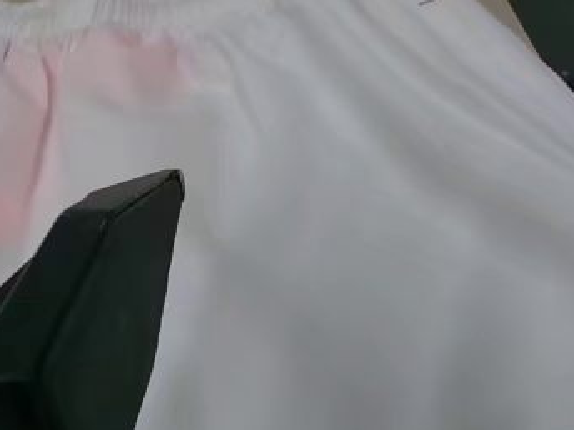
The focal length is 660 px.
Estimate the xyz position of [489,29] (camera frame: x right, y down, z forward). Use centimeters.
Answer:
(8.1, -7.5, 25.4)

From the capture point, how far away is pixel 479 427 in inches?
7.63

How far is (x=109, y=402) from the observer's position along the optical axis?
0.077 meters

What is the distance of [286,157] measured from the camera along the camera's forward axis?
24.6 cm

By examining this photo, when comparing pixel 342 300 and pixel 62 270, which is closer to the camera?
pixel 62 270

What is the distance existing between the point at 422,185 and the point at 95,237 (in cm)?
17.2

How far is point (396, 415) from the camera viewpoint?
19.8 cm

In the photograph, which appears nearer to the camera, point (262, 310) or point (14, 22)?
point (262, 310)

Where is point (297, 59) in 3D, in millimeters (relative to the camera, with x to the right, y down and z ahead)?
(5, -64, 268)

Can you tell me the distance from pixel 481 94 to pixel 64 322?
0.698ft

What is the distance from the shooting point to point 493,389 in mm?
198

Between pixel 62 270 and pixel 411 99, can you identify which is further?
pixel 411 99

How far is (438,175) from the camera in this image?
0.771 feet

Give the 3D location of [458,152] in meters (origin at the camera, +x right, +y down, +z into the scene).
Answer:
(0.063, -0.023, 0.238)

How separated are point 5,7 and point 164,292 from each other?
0.253 metres

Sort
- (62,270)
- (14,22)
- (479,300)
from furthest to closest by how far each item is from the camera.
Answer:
(14,22) → (479,300) → (62,270)

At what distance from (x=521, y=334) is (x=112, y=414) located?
0.158 m

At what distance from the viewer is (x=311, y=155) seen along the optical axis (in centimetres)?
24.6

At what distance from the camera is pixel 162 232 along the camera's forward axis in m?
0.098

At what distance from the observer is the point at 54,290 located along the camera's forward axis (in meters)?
0.070

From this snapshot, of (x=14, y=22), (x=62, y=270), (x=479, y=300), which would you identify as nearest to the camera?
(x=62, y=270)

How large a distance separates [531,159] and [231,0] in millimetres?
147

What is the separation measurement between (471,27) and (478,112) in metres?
0.039
